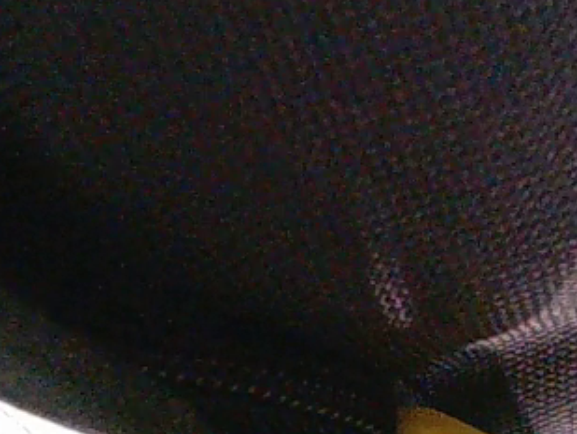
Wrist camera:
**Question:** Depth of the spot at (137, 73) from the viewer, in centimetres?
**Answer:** 7.1 cm

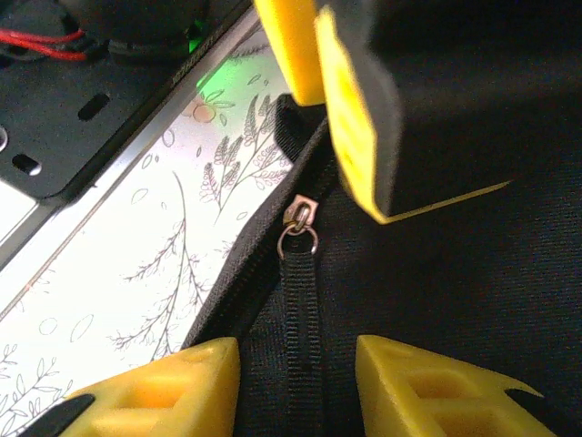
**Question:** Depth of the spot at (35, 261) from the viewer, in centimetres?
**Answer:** 13.5 cm

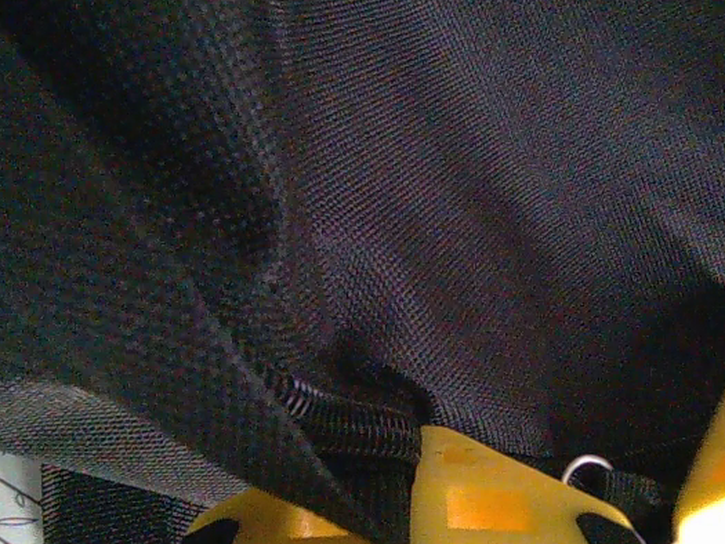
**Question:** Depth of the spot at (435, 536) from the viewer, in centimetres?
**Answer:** 6.1 cm

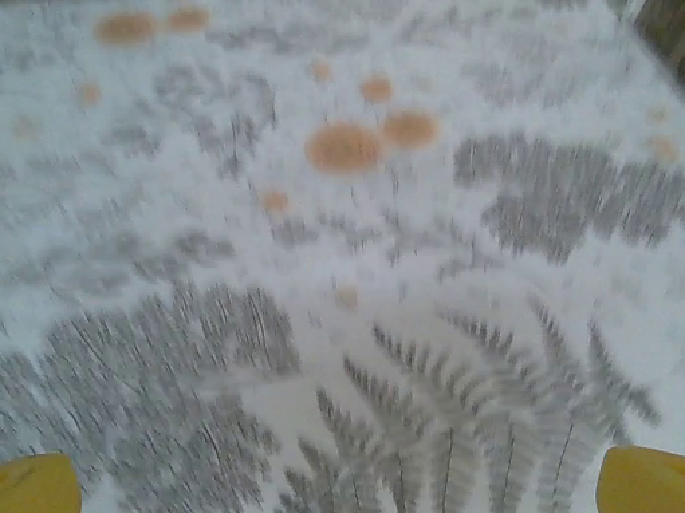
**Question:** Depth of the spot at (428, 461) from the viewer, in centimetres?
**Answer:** 19.5 cm

